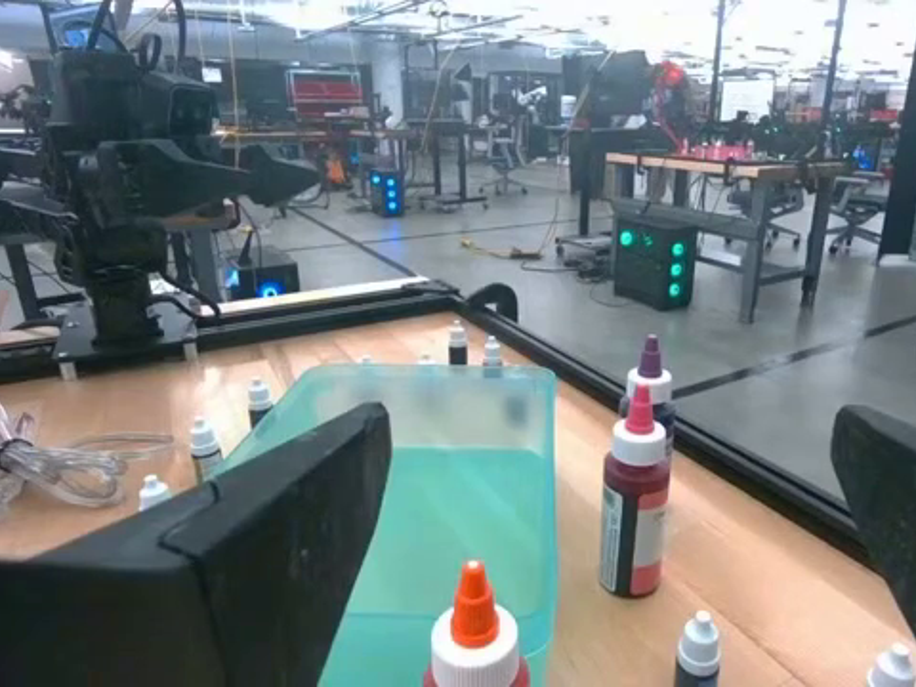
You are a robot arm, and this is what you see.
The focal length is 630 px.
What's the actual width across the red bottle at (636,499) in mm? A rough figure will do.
I'd put it at 33 mm.
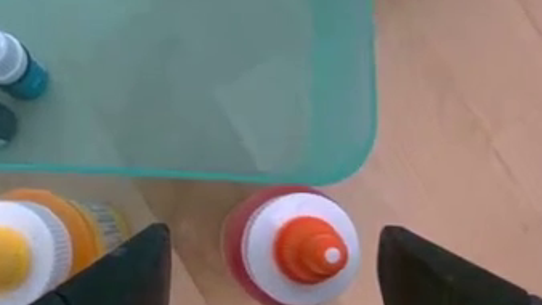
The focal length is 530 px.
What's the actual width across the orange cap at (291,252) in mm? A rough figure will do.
I'd put it at 15 mm.
